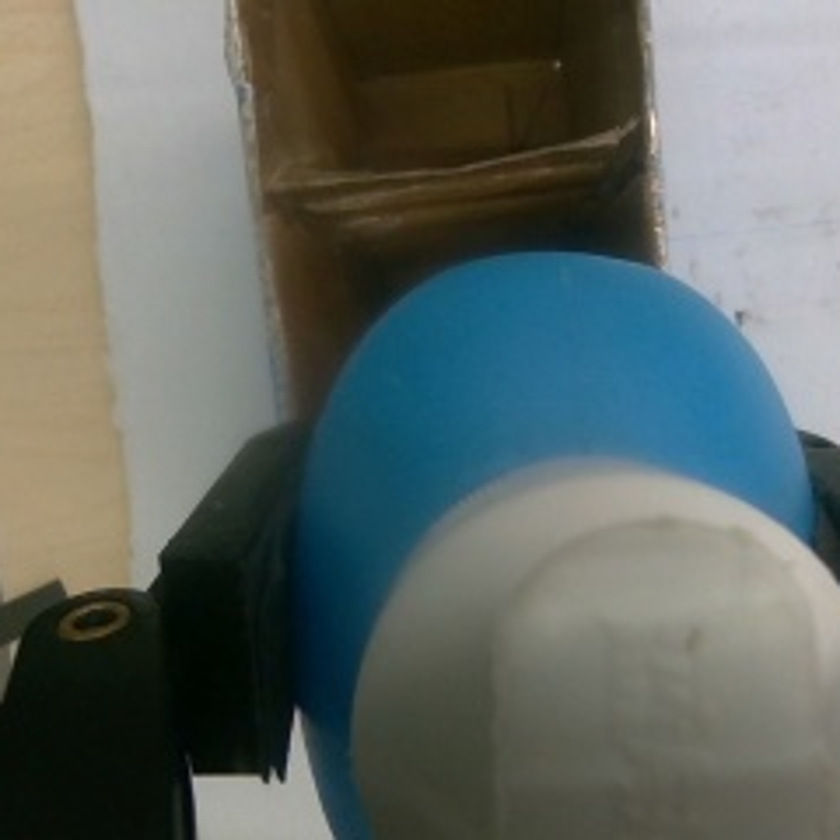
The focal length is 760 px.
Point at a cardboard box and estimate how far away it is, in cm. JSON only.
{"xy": [449, 124], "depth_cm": 35.2}
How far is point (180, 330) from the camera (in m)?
0.367
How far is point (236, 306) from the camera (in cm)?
36.5
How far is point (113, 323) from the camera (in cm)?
36.9
